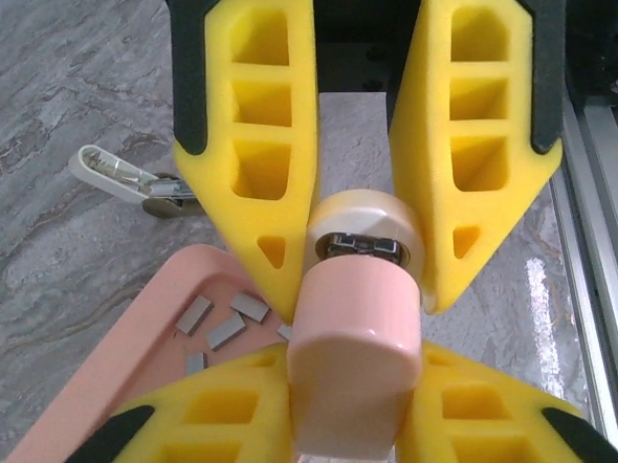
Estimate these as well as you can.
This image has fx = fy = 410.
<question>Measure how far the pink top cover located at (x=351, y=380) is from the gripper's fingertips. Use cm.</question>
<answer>3.0 cm.</answer>
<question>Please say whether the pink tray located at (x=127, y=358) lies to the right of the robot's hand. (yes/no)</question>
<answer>No.</answer>
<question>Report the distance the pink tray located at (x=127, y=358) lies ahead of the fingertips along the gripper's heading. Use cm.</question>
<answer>11.5 cm.</answer>
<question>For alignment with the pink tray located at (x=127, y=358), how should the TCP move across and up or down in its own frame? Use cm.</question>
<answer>Left 13.2 cm, down 11.6 cm.</answer>
